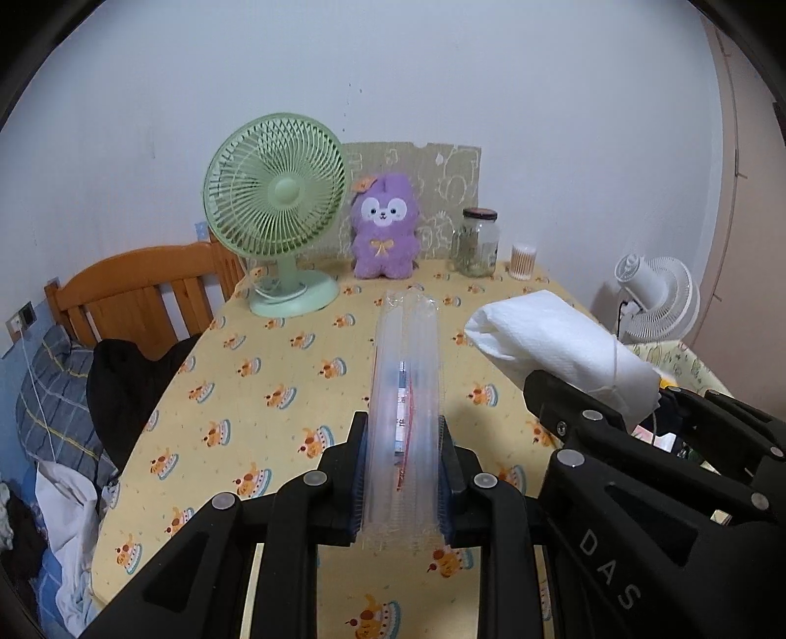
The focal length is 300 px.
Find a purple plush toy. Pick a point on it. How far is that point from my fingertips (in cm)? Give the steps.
Where the fingertips would meet: at (395, 422), depth ≈ 13.1 cm
Purple plush toy: at (386, 212), depth ≈ 55.6 cm
Forward = object depth - fingertip depth = 55.6 - 13.1 = 42.5 cm
Right of the fingertips ≈ -2.0 cm
Down from the fingertips ≈ -29.3 cm
Distance = sqrt(forward^2 + right^2 + down^2) = sqrt(42.5^2 + (-2.0)^2 + (-29.3)^2) = 51.7 cm
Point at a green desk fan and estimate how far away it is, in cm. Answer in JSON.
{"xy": [274, 183], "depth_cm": 32.7}
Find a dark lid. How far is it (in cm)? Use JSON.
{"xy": [479, 214], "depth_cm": 54.3}
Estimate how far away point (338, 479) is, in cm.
7.9
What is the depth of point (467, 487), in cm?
7.3
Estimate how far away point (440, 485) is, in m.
0.083
